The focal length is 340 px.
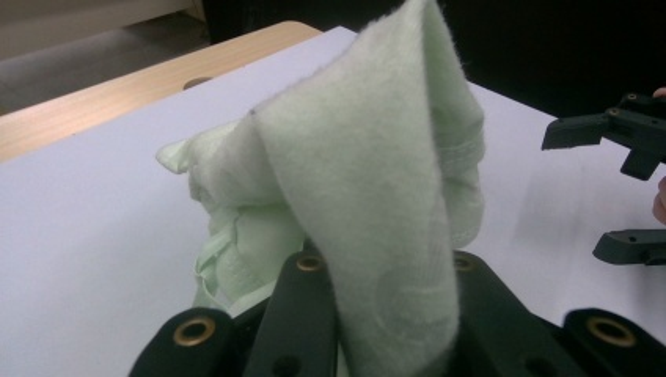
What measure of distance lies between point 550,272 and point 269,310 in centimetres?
27.5

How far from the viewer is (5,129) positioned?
328 millimetres

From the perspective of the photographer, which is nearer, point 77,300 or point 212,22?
point 77,300

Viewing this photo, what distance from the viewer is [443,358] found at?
0.208 feet

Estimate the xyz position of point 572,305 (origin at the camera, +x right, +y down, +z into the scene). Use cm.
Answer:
(17.6, 8.6, 24.8)

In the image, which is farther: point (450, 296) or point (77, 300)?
point (77, 300)

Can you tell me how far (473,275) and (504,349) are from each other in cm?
2.2

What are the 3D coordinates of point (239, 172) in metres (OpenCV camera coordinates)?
(-0.026, -0.005, 0.095)

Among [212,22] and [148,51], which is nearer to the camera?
[212,22]

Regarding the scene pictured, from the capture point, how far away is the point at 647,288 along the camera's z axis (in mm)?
268

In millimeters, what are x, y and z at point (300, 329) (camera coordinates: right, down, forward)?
(-6, 25, 60)

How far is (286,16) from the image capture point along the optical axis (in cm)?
124.3

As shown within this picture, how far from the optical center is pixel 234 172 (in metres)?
0.10

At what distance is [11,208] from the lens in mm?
247

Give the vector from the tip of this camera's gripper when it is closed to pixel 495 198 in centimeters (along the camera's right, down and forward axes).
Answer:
(14.1, 0.2, 20.1)

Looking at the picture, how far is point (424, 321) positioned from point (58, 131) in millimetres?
407

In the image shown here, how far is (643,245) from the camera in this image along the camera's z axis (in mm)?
175

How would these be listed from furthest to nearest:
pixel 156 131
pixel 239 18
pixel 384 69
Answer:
pixel 239 18 > pixel 156 131 > pixel 384 69

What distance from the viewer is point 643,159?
0.778 ft

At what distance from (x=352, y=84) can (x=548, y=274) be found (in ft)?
0.89

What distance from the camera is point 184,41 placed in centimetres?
179.4

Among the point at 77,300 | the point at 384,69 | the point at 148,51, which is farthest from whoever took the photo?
the point at 148,51

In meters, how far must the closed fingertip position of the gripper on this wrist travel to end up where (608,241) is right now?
0.15

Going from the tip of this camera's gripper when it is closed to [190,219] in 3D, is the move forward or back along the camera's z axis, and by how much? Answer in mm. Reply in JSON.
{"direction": "forward", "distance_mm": 146}

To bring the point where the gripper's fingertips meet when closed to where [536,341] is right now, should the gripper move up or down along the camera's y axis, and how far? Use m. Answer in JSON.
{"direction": "down", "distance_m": 0.017}

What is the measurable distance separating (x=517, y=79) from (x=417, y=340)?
2.694 feet

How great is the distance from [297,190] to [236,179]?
0.04 meters
